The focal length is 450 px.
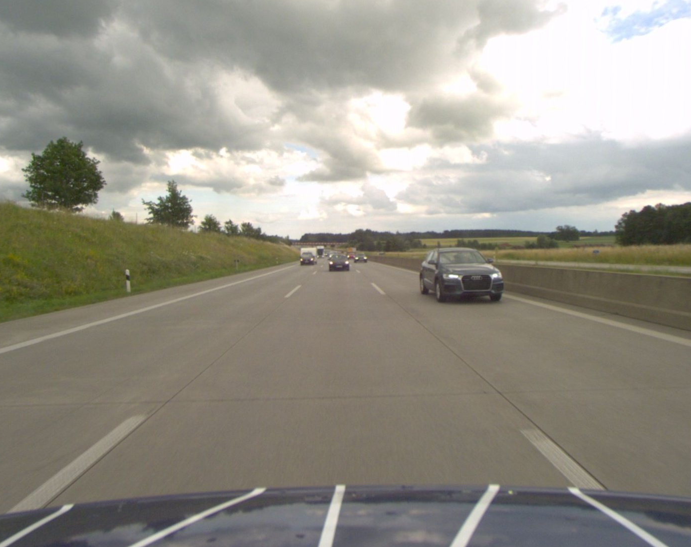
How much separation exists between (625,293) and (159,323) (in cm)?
1080

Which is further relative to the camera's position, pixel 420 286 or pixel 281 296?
pixel 281 296

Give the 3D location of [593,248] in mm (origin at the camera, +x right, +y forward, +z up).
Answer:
(27829, 51154, 2893)

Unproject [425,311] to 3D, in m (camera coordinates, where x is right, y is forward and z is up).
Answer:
(2.13, 12.07, -0.99)

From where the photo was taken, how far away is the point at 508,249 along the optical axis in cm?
7847

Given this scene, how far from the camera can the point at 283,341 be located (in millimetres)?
8704

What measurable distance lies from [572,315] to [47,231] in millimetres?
29135

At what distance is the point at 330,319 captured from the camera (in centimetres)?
1126

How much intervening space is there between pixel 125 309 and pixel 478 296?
11601 millimetres

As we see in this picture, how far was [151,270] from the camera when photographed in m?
30.8

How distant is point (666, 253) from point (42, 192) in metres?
55.2

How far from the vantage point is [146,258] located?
3225 centimetres

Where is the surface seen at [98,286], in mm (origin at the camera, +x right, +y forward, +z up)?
(-12401, 22725, -654)

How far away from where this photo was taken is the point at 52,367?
7095 mm

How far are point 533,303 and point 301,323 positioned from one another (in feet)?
22.6

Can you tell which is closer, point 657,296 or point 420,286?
point 657,296

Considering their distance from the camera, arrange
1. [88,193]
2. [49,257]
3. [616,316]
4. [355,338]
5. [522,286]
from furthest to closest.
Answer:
[88,193] → [49,257] → [522,286] → [616,316] → [355,338]

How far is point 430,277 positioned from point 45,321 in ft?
39.1

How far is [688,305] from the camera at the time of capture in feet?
26.1

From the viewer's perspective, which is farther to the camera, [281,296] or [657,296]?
[281,296]

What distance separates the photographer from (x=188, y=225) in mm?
70187

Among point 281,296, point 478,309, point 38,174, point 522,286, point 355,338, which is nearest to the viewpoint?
point 355,338

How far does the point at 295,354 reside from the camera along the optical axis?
752cm
